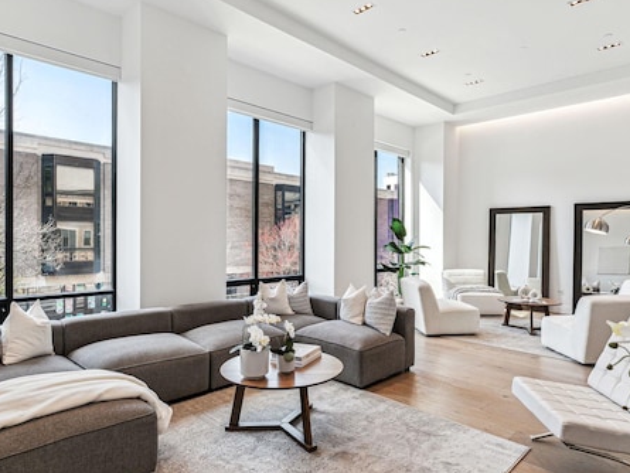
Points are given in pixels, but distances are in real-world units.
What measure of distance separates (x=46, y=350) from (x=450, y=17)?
16.1 ft

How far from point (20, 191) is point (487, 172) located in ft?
23.8

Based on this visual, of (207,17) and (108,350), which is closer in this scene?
(108,350)

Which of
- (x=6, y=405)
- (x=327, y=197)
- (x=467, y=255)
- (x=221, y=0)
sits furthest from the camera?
(x=467, y=255)

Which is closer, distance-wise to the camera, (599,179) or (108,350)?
(108,350)

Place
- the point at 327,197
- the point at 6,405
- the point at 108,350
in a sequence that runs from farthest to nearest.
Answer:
1. the point at 327,197
2. the point at 108,350
3. the point at 6,405

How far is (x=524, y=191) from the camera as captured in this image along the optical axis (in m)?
7.58

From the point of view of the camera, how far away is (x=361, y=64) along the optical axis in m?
5.66

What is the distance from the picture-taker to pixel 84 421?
2.22 m

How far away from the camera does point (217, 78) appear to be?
188 inches

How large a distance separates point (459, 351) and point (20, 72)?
5326mm

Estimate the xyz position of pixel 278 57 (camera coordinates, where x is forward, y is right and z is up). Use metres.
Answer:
(5.33, -0.45, 2.21)

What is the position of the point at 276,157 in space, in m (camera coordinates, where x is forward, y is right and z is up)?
(6.21, -0.54, 1.13)

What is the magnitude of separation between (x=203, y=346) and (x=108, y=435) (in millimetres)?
1513

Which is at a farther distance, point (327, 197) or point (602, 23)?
point (327, 197)

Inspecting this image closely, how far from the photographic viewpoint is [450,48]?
5.36 meters

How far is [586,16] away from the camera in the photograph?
4.47 metres

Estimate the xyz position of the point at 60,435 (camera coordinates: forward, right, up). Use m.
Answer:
(2.12, -1.23, -0.96)

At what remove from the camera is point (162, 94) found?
436 cm

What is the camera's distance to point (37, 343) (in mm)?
3230

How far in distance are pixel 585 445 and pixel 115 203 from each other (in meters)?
4.47

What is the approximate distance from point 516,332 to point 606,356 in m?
3.24

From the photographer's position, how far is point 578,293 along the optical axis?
22.5ft
